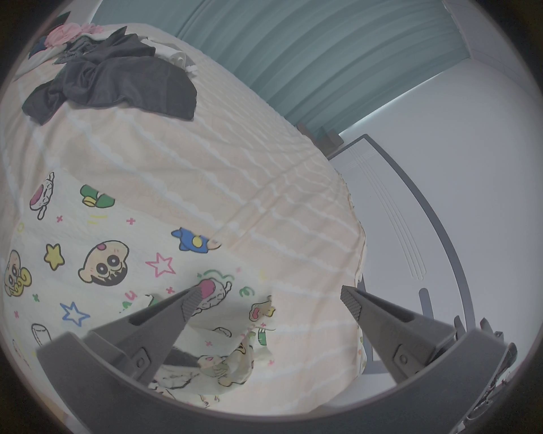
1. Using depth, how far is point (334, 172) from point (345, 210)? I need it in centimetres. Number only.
33
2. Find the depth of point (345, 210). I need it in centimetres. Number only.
52
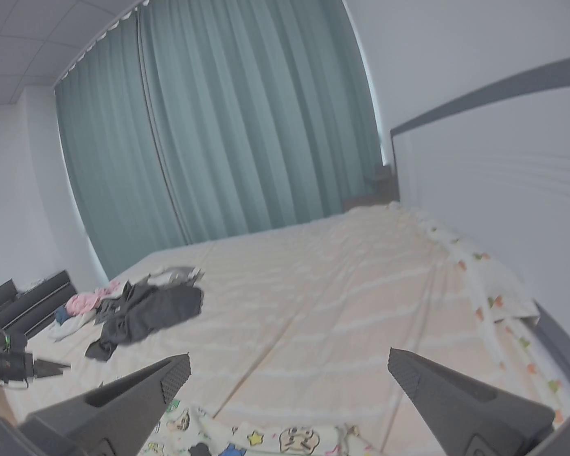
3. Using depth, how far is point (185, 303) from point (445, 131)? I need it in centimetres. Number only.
102
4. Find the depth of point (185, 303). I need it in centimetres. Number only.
63
